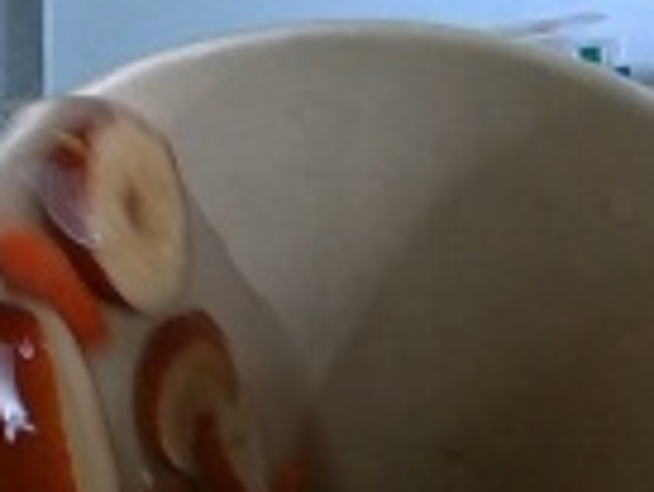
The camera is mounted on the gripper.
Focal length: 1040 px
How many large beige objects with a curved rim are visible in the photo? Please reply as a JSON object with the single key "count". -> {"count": 1}
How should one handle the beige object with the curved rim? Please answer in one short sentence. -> It should be held gently and steadily, without squeezing or knocking its rim.
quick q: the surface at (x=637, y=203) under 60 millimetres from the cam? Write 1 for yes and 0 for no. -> 0
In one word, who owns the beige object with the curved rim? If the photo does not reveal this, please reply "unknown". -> unknown
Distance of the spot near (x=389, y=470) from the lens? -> 136 millimetres.
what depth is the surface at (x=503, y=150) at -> 104 millimetres.
